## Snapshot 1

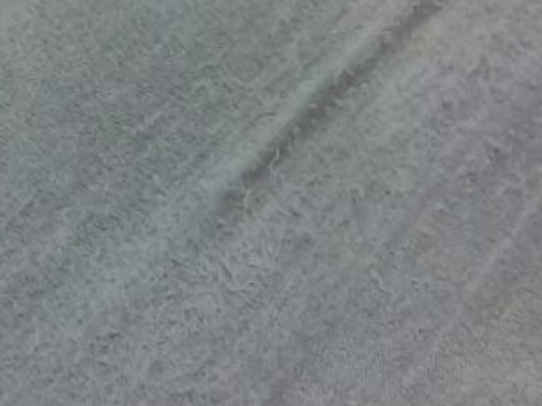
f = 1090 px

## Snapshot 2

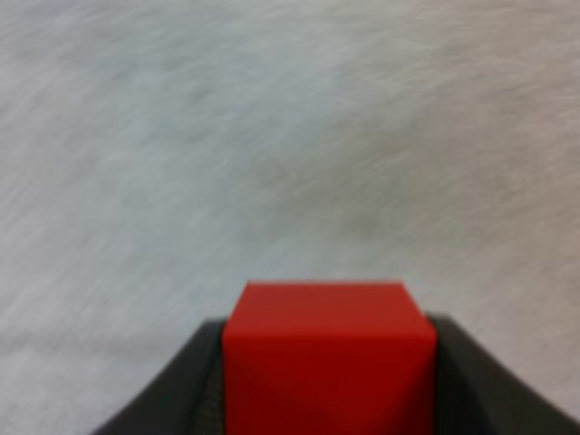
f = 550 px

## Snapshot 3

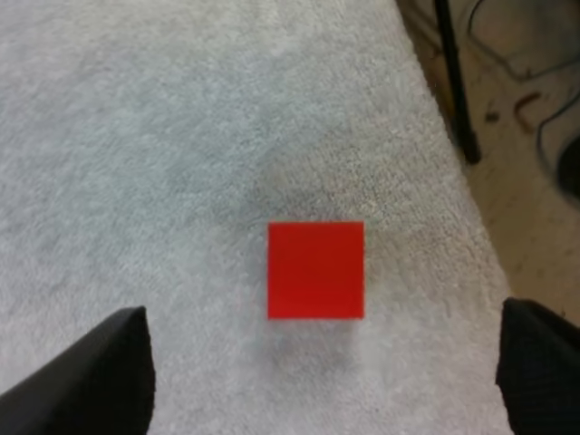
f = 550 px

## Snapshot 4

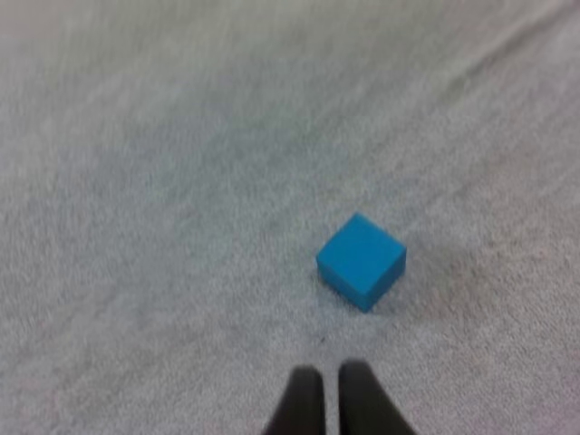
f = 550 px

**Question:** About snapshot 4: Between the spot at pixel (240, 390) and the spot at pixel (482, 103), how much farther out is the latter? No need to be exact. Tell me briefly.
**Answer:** Approximately 48 mm.

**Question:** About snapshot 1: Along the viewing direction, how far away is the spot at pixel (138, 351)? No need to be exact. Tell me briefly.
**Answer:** The camera is 365 mm from the spot at pixel (138, 351).

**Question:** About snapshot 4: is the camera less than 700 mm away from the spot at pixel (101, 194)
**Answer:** yes

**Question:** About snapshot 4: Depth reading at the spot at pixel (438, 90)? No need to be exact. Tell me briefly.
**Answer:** It's roughly 357 mm from the lens.

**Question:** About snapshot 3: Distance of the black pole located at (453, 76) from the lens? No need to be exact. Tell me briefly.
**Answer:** About 926 mm from the camera.

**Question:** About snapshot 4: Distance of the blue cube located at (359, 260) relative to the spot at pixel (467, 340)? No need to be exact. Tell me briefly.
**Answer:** Estimated: 70 mm.

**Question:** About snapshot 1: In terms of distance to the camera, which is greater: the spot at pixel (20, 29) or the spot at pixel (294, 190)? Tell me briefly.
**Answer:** The spot at pixel (20, 29), it's more distant.

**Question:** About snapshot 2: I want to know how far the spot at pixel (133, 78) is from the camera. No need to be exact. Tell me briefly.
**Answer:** 251 mm, roughly.

